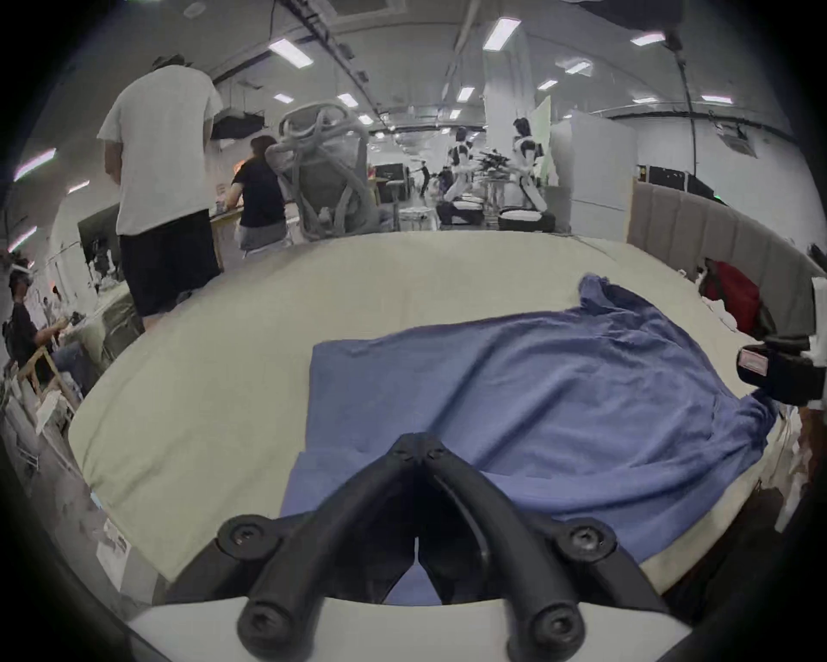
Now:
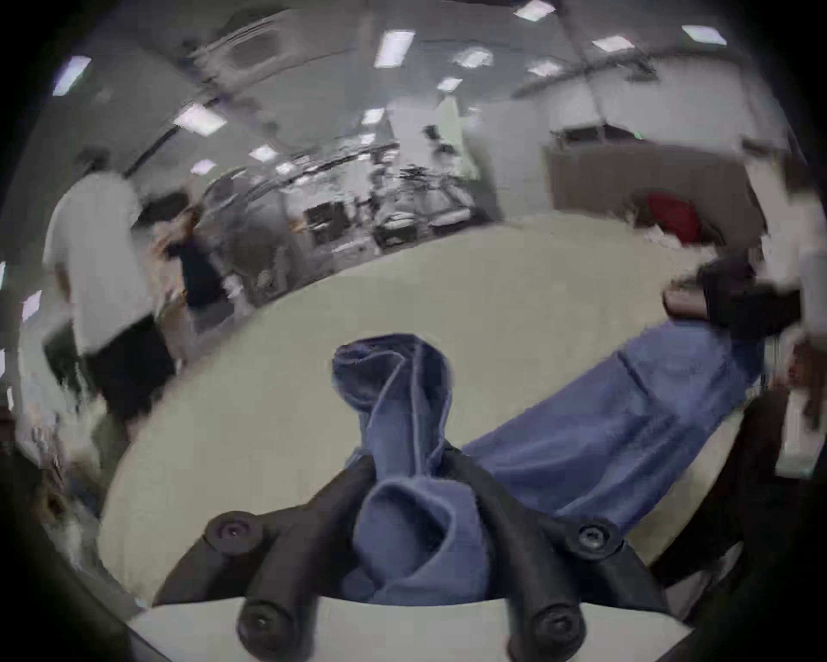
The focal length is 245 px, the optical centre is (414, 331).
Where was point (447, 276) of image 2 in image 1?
[527, 268]
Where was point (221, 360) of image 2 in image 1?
[266, 280]
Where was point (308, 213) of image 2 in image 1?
[379, 169]
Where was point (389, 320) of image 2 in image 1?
[467, 290]
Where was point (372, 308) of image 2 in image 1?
[448, 273]
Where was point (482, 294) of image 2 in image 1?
[564, 296]
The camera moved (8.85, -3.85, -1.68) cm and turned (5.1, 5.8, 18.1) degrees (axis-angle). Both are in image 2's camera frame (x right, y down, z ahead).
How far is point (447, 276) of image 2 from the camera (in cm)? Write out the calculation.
Same point in image 1: (527, 268)
Lens distortion: too large to triangulate
Depth ≈ 63.5 cm
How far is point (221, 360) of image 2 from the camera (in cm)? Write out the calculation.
Same point in image 1: (266, 280)
Lens distortion: too large to triangulate
Depth ≈ 68.0 cm
